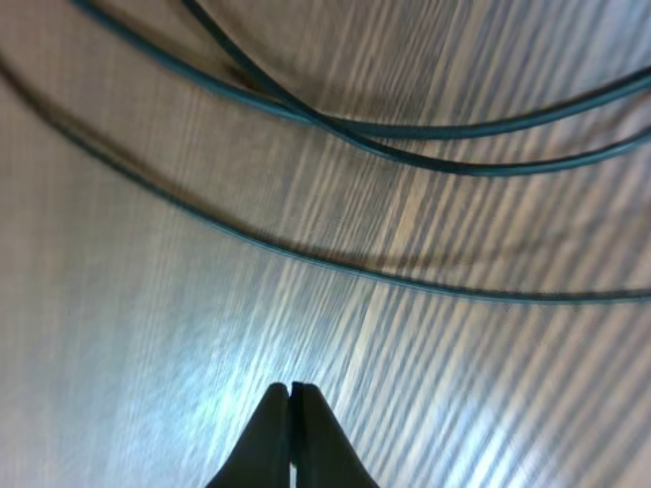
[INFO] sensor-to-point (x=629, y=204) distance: 135 mm
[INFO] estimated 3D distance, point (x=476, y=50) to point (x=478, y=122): 20 mm
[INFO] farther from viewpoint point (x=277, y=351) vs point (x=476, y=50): point (x=277, y=351)
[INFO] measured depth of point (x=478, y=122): 133 mm
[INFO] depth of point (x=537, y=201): 138 mm
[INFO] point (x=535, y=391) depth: 158 mm
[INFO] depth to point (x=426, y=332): 156 mm
